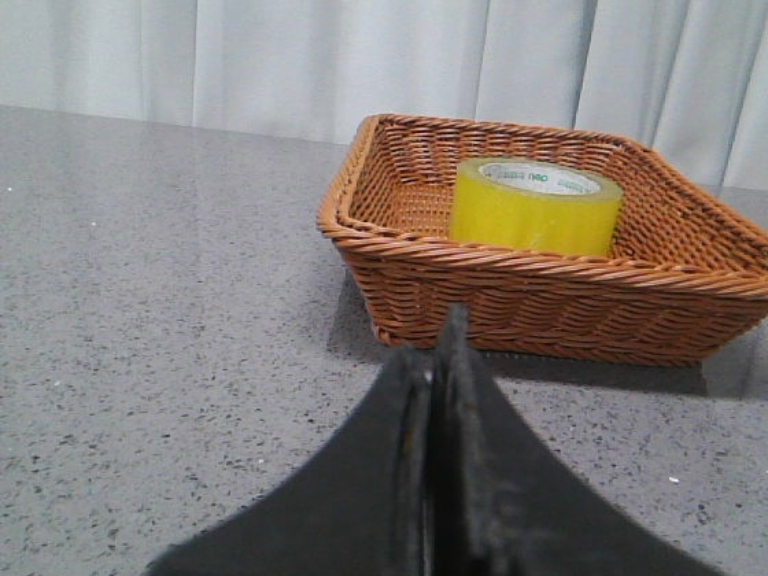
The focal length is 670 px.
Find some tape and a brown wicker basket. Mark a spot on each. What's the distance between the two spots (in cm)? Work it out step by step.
Tape: at (513, 203), depth ≈ 40.4 cm
Brown wicker basket: at (690, 276), depth ≈ 29.6 cm
Offset in the image plane ≈ 7.6 cm
Depth offset = 40.4 − 29.6 = 10.8 cm
Distance = √(offset in the image plane² + depth offset²) = √(7.6² + 10.8²) = 13.2 cm
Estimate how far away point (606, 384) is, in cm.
33.0
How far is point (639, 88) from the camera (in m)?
0.76
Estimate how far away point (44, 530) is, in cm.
20.8
